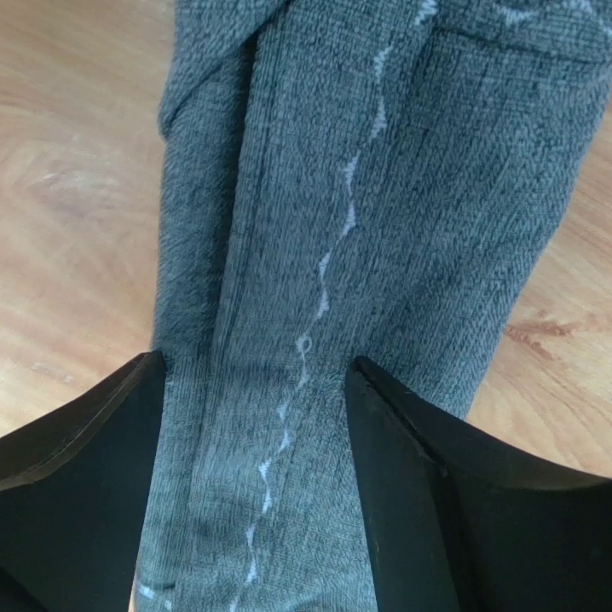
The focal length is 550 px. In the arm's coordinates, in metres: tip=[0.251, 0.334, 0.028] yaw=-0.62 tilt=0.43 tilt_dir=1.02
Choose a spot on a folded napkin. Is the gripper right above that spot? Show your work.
Folded napkin: pixel (382, 193)
Where the gripper would land: (252, 368)
Error right in the image ≈ 0.030 m
Error up in the image ≈ 0.049 m
Image right, in the arm's axes = (cos(yaw), sin(yaw)) = (cos(-0.62), sin(-0.62)) = (0.814, -0.581)
Image up, in the arm's axes = (-sin(yaw), cos(yaw)) = (0.581, 0.814)
Move = error right × image right + error up × image up = 0.030 × (0.814, -0.581) + 0.049 × (0.581, 0.814) = (0.053, 0.022) m
New position = tip + move = (0.251, 0.334) + (0.053, 0.022) = (0.304, 0.356) m
Distance to move = √(0.053² + 0.022²) = 0.057 m
Lined up (within 0.02 m)? 0.057 ≥ 0.02, so no
